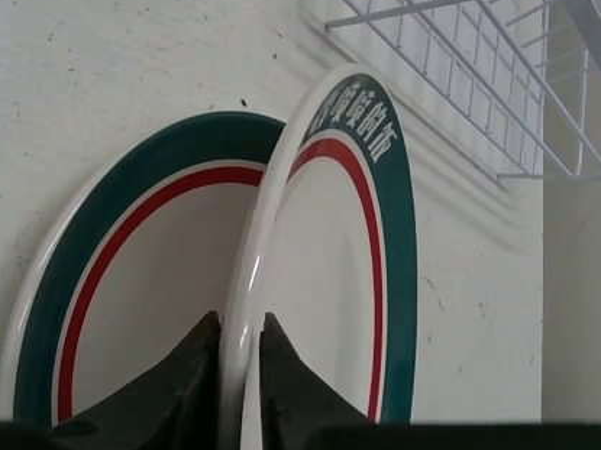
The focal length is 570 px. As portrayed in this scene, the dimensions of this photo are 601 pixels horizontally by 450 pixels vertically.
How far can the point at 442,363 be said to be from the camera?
37.3 cm

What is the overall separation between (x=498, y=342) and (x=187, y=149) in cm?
34.0

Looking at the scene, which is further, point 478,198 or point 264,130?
point 478,198

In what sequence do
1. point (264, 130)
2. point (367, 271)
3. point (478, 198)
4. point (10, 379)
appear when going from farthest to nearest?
point (478, 198) > point (367, 271) > point (264, 130) > point (10, 379)

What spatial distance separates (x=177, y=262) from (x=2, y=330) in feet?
0.212

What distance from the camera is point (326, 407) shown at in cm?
8.5

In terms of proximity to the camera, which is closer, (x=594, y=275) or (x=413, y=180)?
(x=413, y=180)

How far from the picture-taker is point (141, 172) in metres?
0.184

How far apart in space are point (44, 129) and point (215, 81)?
0.078 meters

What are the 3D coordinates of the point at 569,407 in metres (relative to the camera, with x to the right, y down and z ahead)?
(0.265, 0.180, 0.560)

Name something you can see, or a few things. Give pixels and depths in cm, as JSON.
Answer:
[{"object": "lettered green-banded plate", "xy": [330, 258], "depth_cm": 22.4}]

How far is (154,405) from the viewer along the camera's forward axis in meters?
0.084

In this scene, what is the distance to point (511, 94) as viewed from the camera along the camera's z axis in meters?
0.499

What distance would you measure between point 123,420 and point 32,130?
0.124 metres

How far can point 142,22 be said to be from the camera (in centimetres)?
20.6

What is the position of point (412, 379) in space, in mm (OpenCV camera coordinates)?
(56, 79, 286)

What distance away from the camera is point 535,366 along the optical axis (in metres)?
0.513

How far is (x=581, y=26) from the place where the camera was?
9.69 inches
